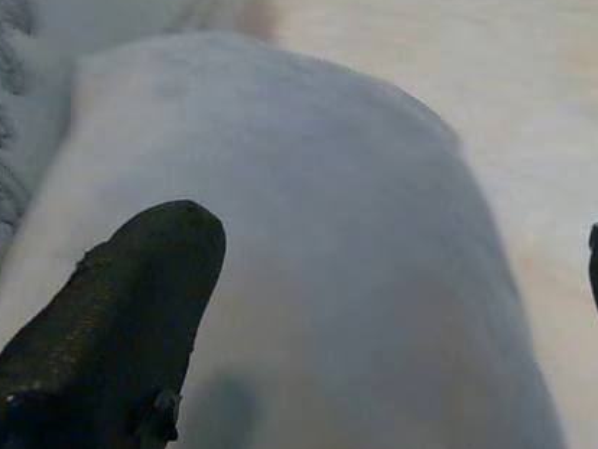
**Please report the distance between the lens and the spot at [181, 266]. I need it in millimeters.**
Looks like 91 millimeters.

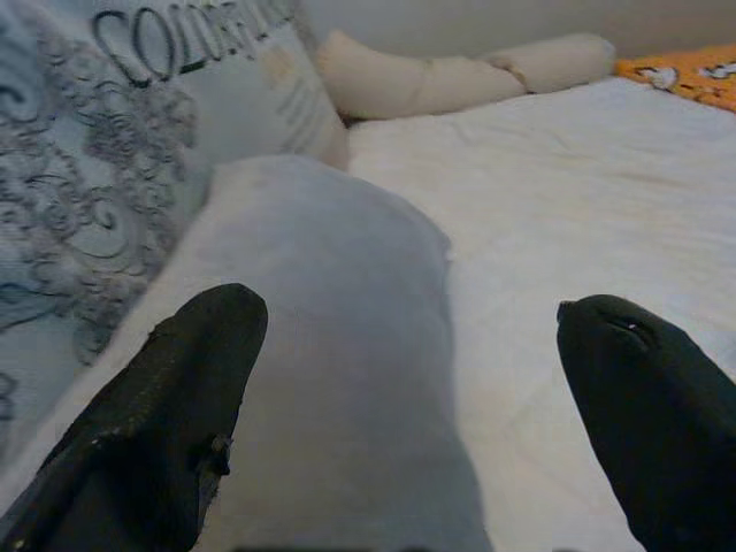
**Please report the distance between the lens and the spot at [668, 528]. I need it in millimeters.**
Looks like 68 millimeters.

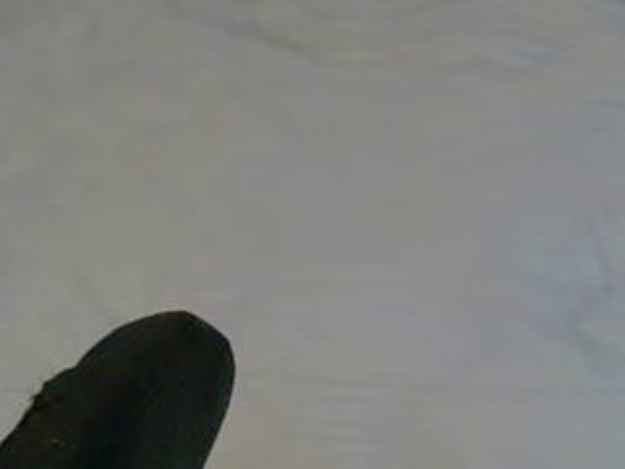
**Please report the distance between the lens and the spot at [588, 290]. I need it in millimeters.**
Looks like 380 millimeters.

